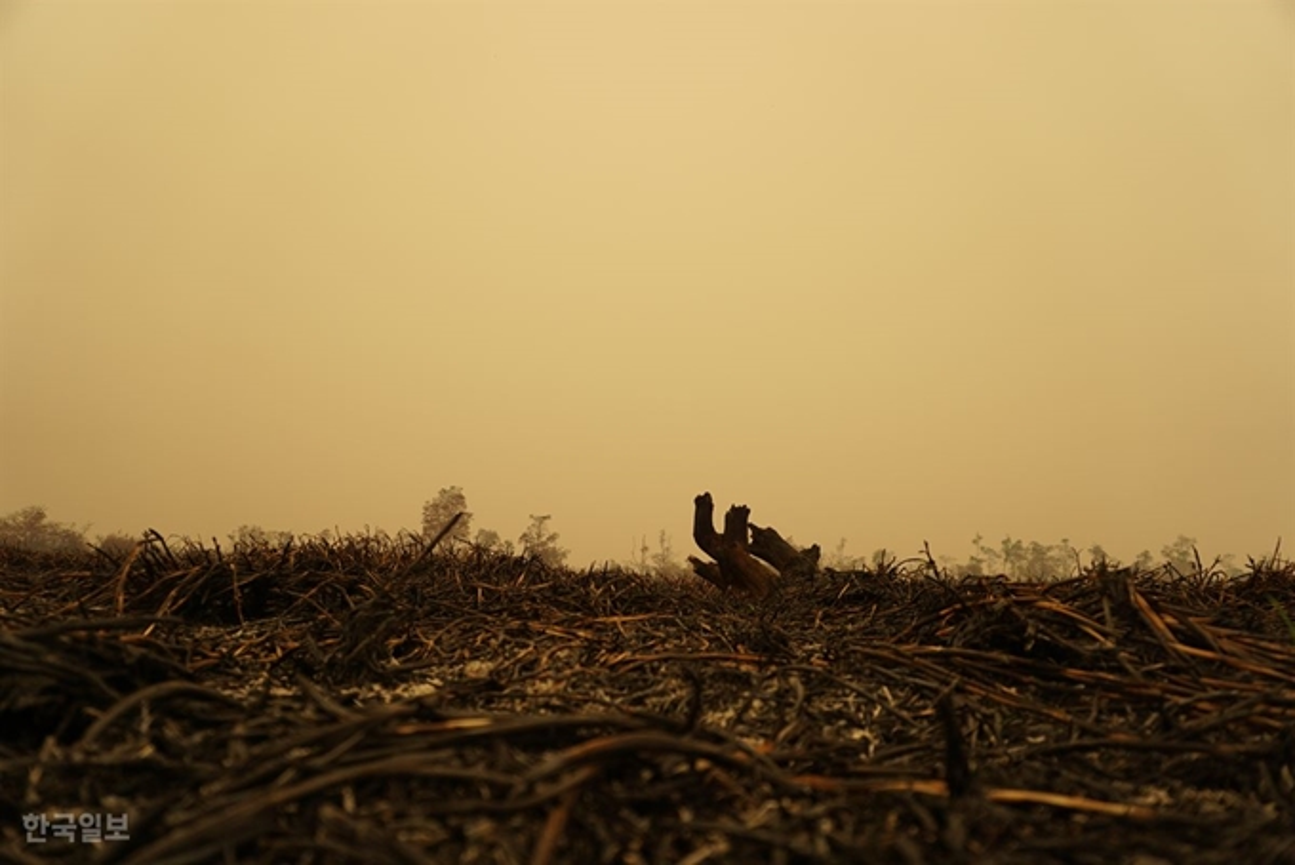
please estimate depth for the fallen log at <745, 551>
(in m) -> 4.60 m or so.
